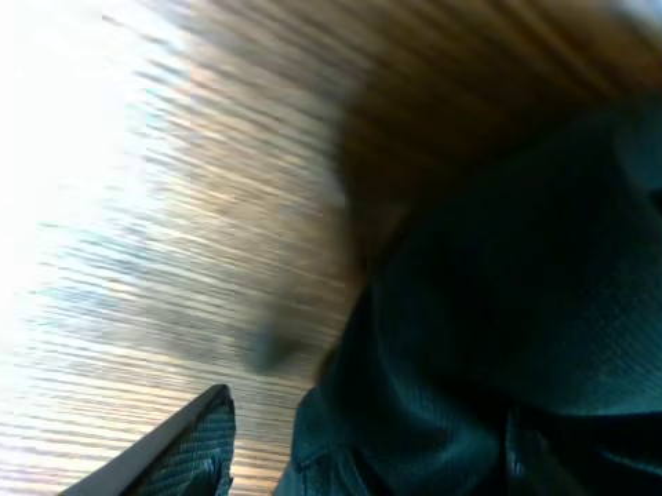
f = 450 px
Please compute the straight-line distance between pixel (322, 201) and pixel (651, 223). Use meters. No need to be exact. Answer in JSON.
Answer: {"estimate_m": 0.05}
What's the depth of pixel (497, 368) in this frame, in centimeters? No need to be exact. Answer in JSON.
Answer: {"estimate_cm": 7}
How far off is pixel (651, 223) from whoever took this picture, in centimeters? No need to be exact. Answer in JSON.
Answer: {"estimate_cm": 6}
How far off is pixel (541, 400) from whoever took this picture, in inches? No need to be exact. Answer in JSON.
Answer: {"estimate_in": 3}
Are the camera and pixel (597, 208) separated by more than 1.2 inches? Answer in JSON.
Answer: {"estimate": true}
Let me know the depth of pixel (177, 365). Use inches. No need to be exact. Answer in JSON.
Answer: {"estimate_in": 4}
